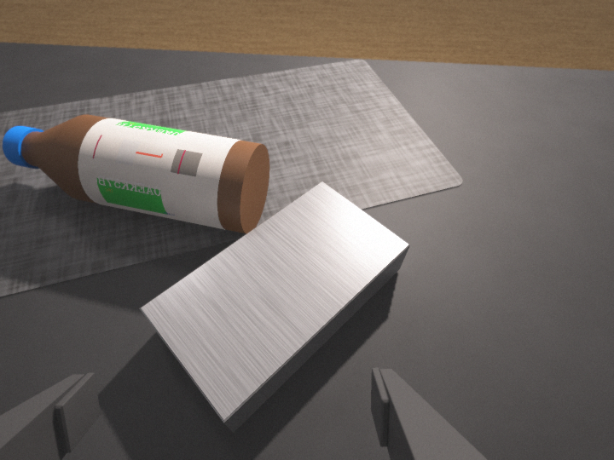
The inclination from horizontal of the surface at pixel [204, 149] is 4 degrees.
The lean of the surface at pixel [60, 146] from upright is 57 degrees.
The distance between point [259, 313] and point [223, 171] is 88 mm.
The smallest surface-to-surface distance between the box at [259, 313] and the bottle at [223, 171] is 8 mm.
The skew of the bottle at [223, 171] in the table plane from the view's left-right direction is 13 degrees.
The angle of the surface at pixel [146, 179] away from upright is 37 degrees.
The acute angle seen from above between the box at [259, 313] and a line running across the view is 44 degrees.
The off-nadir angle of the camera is 37 degrees.
